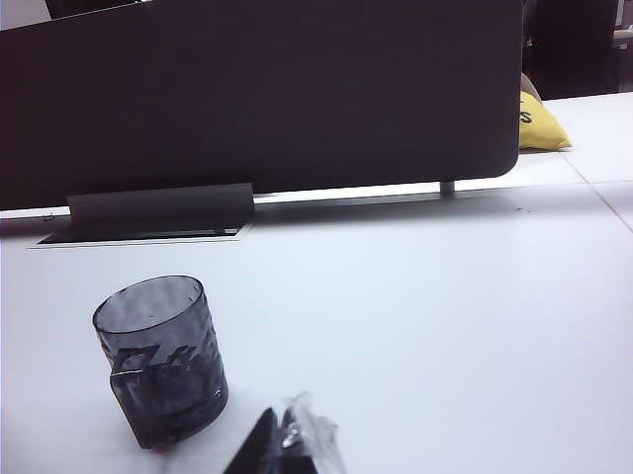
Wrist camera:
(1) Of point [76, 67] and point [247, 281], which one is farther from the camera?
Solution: point [76, 67]
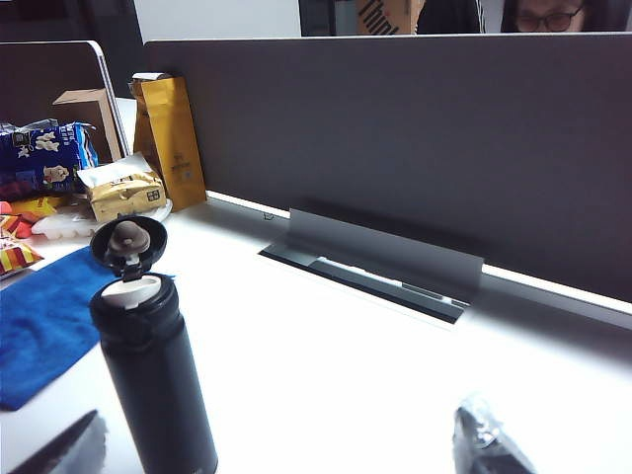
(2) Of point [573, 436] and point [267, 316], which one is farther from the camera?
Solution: point [267, 316]
